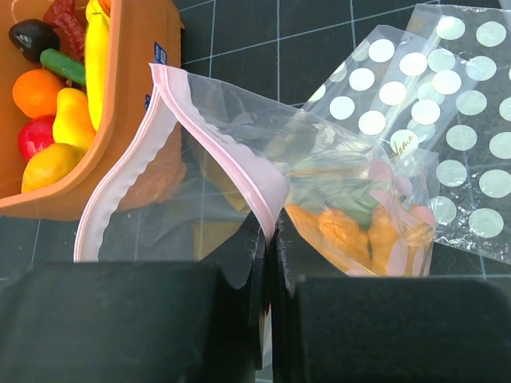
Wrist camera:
### what sideways move puts the gripper in line with the orange bin near [145, 21]? [cm] No need to be exact.
left by 16

### Report the distance the orange bin near [145, 21] lies ahead of the fingertips along the gripper's heading. [cm] No need to be exact. Number only.
34

